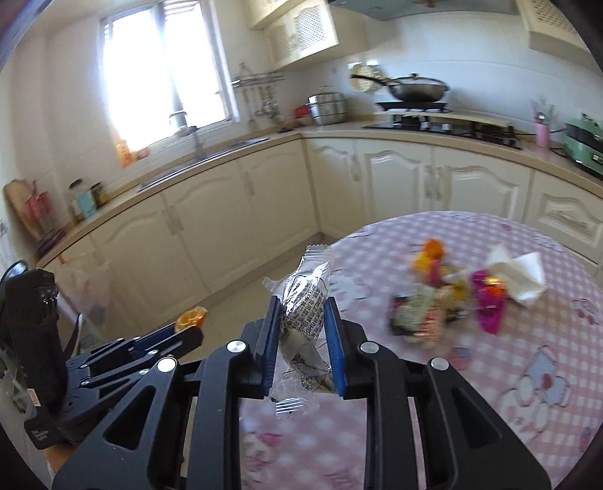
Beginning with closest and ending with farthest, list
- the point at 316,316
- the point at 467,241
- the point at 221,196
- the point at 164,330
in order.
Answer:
the point at 316,316 < the point at 164,330 < the point at 467,241 < the point at 221,196

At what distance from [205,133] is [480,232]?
173.4 cm

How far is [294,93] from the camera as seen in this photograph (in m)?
1.72

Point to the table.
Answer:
(490, 377)

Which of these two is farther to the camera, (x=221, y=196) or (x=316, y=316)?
(x=221, y=196)

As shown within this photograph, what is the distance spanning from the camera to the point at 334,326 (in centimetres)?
9.3

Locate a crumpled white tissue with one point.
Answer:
(522, 269)

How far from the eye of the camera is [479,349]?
17.1cm

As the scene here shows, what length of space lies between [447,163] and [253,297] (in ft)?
4.02

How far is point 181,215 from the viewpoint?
1.05 m

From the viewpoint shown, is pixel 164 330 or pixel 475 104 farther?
pixel 475 104

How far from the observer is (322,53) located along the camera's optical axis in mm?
1187

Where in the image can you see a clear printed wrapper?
(303,302)

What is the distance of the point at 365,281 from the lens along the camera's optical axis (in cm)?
29.9

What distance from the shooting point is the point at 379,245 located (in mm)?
357

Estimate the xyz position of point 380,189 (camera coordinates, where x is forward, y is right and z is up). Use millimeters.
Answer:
(1063, 388, 276)

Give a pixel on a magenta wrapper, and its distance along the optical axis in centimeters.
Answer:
(490, 305), 18.5 centimeters

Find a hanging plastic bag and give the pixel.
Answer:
[89,290]

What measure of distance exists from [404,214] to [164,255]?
47.52 inches

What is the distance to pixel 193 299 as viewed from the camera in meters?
1.24

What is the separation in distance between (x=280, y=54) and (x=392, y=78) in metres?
1.08

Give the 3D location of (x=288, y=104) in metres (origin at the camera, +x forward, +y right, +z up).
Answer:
(1.739, -0.103, 1.217)
